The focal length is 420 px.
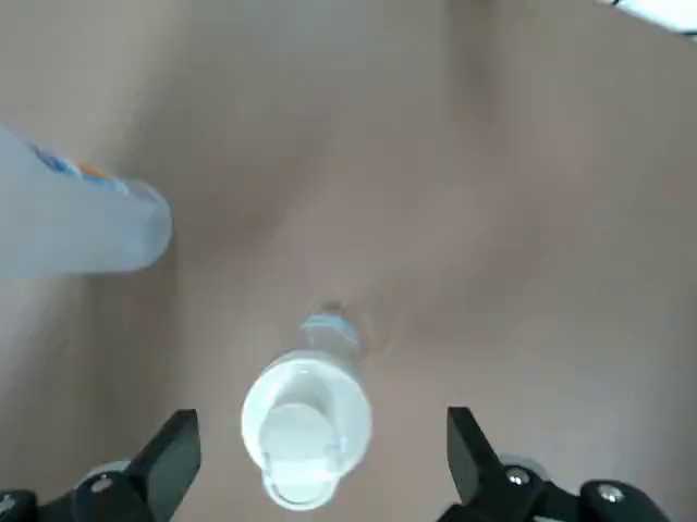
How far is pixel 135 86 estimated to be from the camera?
0.41 meters

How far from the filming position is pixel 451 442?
0.13 meters

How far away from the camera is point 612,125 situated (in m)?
0.42

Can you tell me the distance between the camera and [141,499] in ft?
0.33

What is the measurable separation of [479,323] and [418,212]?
0.411 feet

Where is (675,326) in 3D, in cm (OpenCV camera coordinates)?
(32.6, 6.4, 41.9)

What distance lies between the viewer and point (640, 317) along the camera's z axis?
418 mm

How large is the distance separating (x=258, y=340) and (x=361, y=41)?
1.021 ft

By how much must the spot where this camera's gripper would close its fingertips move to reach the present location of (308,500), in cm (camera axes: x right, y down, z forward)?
(-1.2, 6.5, 5.4)

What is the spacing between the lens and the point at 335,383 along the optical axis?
0.22 metres

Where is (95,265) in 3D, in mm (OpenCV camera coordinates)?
(-192, 2, 316)

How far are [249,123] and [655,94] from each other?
40.4 cm

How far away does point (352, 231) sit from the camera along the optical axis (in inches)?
16.29

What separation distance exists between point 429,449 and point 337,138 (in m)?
0.32

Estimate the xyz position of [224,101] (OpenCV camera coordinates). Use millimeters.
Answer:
(-123, -158, 411)

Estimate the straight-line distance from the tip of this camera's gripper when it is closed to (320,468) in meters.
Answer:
0.06

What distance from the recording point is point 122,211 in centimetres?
33.2

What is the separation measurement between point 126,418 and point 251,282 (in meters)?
0.18

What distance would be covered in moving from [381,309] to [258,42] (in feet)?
0.95

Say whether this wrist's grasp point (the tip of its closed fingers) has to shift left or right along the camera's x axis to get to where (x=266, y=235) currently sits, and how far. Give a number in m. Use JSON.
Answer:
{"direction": "left", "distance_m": 0.073}

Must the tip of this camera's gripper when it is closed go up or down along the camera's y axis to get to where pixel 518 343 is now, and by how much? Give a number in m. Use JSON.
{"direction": "down", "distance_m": 0.025}

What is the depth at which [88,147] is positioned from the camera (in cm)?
41.0
